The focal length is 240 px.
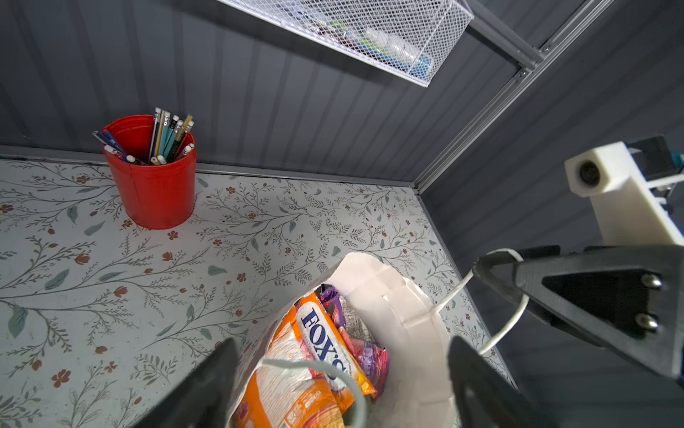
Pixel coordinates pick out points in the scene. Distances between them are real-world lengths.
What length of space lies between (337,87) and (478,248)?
61.1 centimetres

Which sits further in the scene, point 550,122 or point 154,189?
point 550,122

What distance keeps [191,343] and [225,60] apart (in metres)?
0.438

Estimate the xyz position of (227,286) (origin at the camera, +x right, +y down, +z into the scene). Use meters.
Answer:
(-0.208, 0.121, 0.433)

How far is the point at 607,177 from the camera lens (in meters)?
0.173

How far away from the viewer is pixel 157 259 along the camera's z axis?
0.409m

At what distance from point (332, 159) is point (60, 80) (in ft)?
1.720

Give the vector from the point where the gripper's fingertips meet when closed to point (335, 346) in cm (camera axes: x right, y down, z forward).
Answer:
(-0.5, 5.5, 11.1)

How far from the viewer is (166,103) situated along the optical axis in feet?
1.452

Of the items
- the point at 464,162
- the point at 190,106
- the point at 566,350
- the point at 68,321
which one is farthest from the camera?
the point at 464,162

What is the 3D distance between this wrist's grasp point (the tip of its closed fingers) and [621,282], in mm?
181

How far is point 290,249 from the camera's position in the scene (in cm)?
52.9

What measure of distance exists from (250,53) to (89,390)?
508mm

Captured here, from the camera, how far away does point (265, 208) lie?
555 mm

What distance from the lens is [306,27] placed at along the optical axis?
0.298m

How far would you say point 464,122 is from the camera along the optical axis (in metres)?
0.741

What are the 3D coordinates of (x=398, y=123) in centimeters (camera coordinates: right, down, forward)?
(15.3, -23.3, 65.7)

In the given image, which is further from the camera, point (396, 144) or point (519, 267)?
point (396, 144)

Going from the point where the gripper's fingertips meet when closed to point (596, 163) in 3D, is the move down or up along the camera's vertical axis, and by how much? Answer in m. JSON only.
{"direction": "up", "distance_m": 0.087}

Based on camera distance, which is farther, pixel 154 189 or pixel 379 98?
pixel 379 98

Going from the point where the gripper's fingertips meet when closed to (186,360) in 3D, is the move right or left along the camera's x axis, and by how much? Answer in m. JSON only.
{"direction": "left", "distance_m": 0.231}

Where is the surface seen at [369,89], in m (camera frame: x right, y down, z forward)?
(0.063, -0.266, 0.547)

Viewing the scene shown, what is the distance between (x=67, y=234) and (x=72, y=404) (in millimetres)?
226

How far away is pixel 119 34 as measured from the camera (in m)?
0.348

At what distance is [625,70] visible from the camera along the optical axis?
1.611ft

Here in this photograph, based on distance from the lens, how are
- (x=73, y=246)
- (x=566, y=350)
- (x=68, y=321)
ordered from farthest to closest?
1. (x=566, y=350)
2. (x=73, y=246)
3. (x=68, y=321)

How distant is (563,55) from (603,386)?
2.328ft
